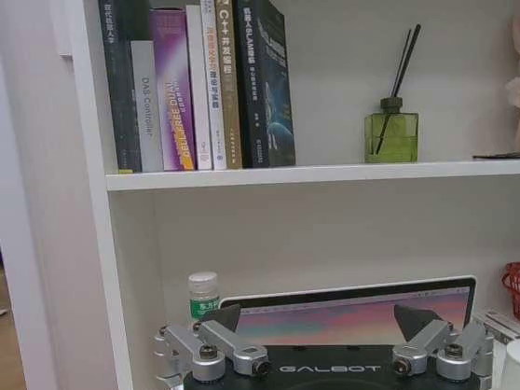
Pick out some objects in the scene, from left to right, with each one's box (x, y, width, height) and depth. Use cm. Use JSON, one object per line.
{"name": "book", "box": [99, 0, 44, 174], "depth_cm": 44.5}
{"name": "book", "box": [130, 40, 33, 132], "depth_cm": 47.2}
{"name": "book", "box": [150, 8, 46, 163], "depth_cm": 46.1}
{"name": "book", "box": [186, 5, 26, 166], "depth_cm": 46.5}
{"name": "white capped bottle", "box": [188, 272, 32, 50], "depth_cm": 49.0}
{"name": "book", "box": [200, 0, 27, 170], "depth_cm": 46.5}
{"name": "book", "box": [216, 0, 26, 169], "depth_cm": 45.1}
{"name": "laptop", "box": [220, 277, 256, 68], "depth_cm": 42.2}
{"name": "book", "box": [237, 0, 58, 167], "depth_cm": 51.6}
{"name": "green glass reed diffuser", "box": [365, 24, 56, 139], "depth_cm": 67.8}

